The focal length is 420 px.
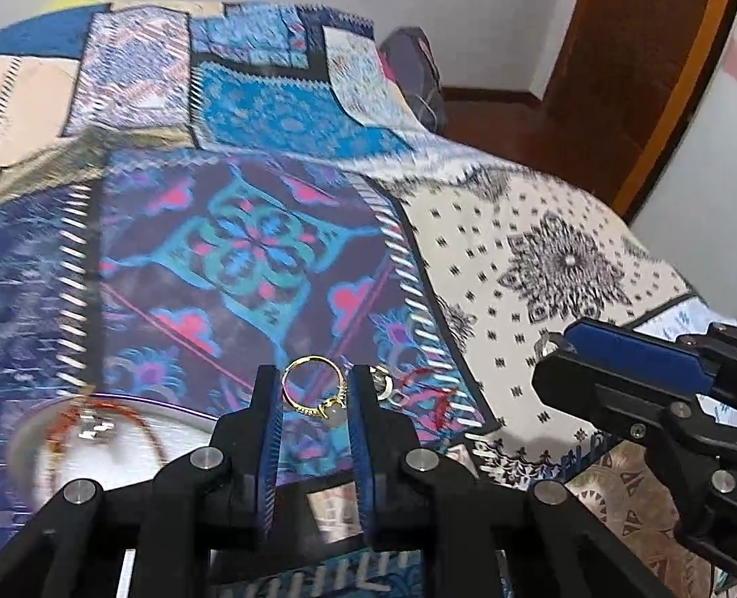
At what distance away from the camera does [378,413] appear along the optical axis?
9.8 centimetres

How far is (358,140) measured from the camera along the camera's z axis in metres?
0.502

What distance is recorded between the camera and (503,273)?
0.296 m

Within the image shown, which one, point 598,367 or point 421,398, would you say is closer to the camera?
point 598,367

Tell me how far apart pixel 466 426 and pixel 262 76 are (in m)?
0.556

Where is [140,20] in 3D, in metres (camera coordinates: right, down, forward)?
(-0.352, -0.446, 0.488)

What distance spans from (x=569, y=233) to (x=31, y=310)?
361 mm

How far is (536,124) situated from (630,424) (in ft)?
7.141

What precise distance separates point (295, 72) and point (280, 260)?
47.7 centimetres

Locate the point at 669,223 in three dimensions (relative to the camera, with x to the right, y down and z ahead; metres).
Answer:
(0.866, -0.195, 0.958)

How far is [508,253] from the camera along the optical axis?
0.305 meters

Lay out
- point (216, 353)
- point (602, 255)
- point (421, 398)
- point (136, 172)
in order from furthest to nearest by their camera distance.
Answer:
point (602, 255)
point (136, 172)
point (421, 398)
point (216, 353)

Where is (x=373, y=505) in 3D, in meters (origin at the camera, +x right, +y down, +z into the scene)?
(0.002, 0.040, 0.074)

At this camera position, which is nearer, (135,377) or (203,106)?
(135,377)

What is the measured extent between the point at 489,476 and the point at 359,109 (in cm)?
55.5

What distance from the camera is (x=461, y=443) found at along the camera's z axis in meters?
0.213

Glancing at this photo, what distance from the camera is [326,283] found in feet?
0.792

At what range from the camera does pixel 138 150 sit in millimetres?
280

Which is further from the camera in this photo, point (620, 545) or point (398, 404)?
point (398, 404)

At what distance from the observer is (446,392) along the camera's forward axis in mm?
233

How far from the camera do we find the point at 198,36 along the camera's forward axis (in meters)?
0.512

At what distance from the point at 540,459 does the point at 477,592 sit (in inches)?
7.09

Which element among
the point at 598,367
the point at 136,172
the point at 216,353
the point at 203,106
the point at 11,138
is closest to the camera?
the point at 598,367
